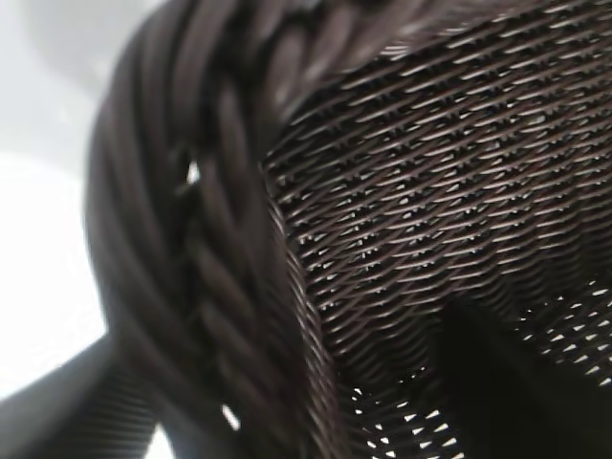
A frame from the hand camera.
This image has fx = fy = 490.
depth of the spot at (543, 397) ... 3.3 inches
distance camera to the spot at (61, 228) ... 6.4 inches
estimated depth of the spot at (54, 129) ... 6.1 inches
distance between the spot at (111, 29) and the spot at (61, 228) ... 2.6 inches
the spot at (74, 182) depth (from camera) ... 6.3 inches
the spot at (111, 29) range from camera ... 6.0 inches
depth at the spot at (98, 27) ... 6.0 inches
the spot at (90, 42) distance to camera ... 6.0 inches
